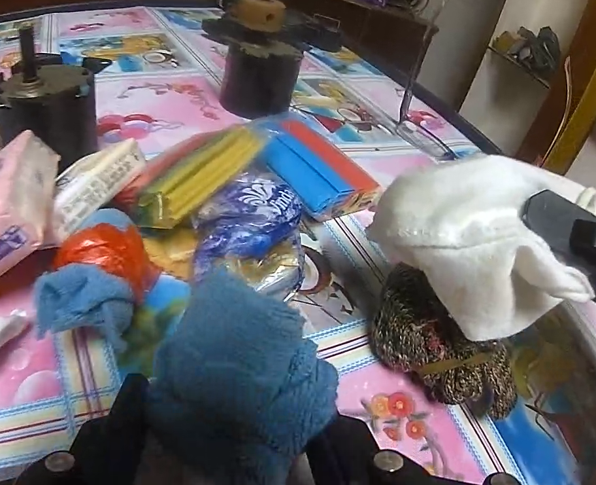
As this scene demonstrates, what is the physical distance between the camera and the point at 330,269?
0.687 feet

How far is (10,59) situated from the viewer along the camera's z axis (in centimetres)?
31.0

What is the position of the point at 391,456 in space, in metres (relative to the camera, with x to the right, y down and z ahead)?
(0.022, 0.046, 0.078)

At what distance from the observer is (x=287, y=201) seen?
0.19 meters

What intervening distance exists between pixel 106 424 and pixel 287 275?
105mm

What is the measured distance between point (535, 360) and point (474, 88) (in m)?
1.31

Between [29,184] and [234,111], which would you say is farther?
[234,111]

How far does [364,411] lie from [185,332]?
94 mm

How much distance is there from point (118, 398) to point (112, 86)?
0.964ft

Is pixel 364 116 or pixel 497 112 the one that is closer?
pixel 364 116

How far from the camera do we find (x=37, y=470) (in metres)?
0.06

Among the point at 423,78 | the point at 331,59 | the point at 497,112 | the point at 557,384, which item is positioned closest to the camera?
the point at 557,384

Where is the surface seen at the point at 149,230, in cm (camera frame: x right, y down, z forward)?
(-7.4, -0.7, 19.0)

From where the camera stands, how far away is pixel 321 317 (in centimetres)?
18.5

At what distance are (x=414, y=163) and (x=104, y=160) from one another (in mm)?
254

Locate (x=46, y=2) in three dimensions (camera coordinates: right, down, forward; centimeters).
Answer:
(-69.7, -74.6, 86.7)

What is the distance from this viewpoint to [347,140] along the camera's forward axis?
326mm

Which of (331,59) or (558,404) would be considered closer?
(558,404)

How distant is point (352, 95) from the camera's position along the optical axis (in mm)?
407

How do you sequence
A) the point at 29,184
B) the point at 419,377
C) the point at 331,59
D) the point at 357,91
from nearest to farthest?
the point at 29,184 → the point at 419,377 → the point at 357,91 → the point at 331,59

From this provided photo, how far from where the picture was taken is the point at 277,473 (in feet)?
0.28

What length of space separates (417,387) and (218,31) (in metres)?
0.44

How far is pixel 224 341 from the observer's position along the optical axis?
92 mm
